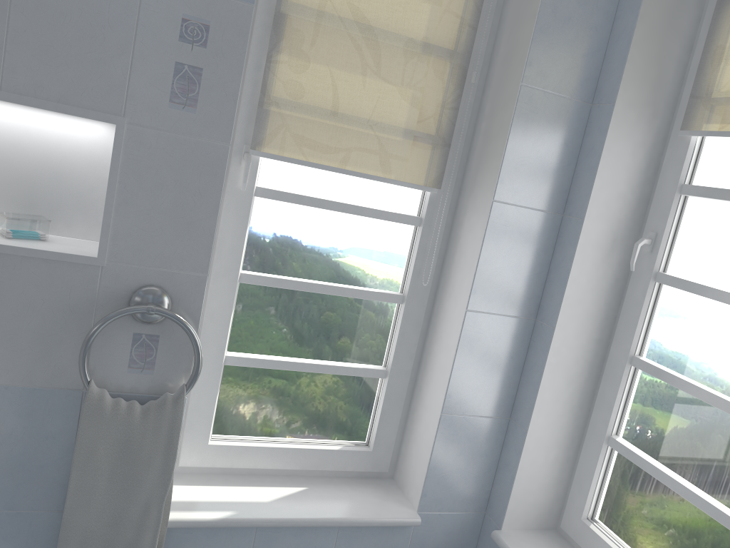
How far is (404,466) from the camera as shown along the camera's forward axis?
211cm

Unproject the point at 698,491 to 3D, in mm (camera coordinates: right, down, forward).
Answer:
(847, 552, 1603)

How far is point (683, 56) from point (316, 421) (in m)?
1.55

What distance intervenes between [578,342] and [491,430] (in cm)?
39

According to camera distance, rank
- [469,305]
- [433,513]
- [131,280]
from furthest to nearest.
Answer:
[433,513] > [469,305] > [131,280]

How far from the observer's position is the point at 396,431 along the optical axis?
2122 millimetres

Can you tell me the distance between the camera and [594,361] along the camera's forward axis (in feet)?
6.44

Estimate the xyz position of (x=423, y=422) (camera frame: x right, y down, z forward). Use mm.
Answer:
(189, 475, 2031)

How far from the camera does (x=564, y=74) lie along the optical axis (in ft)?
5.96

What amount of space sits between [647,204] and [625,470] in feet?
2.58

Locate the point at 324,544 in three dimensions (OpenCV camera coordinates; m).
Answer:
(-0.12, 0.82, 1.91)

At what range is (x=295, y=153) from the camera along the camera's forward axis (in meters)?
1.79

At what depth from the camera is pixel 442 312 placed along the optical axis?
202cm

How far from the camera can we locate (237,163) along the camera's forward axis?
1758 mm

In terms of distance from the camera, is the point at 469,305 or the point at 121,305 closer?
the point at 121,305

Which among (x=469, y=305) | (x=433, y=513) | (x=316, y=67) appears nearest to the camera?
(x=316, y=67)

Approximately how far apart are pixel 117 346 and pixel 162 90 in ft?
2.08

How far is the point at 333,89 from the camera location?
178 centimetres

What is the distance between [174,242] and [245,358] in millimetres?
485

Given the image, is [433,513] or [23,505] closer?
[23,505]

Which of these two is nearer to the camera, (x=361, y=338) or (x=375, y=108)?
(x=375, y=108)

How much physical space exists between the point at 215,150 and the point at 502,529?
1.44m

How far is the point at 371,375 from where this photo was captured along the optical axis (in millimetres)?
2057
